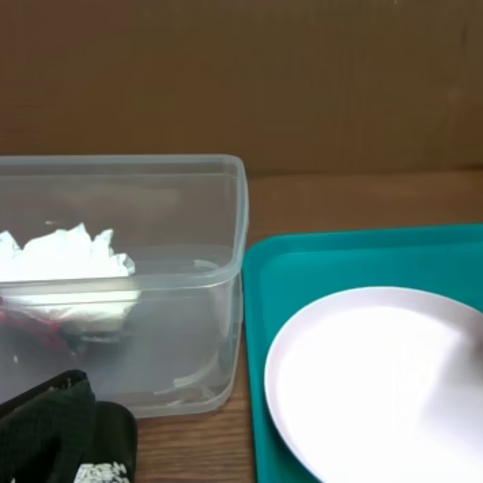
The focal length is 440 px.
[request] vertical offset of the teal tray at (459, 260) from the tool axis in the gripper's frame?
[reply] Down by 14.1 cm.
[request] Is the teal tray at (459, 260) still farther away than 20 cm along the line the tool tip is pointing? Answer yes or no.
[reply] Yes.
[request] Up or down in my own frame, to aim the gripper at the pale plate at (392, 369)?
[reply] Down.
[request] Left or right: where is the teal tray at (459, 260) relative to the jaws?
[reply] Right.
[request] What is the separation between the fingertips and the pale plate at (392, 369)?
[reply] 23.4 cm.
